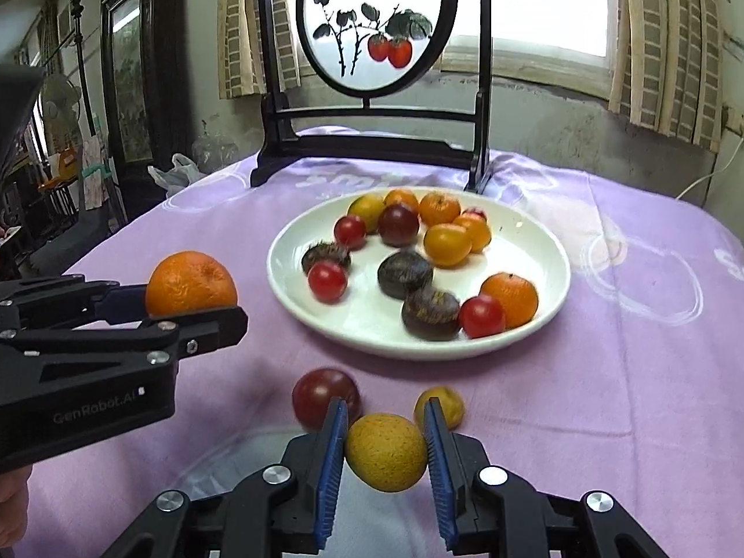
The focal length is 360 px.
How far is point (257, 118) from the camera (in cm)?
118.4
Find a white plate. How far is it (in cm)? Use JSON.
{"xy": [366, 322], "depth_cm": 26.2}
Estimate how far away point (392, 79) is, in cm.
39.4
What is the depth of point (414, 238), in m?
0.337
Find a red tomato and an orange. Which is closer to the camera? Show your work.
Red tomato: pixel (482, 316), depth ≈ 21.7 cm
Orange: pixel (188, 280), depth ≈ 13.9 cm
Compare the depths: 13.9 < 21.7
Closer to the camera: orange
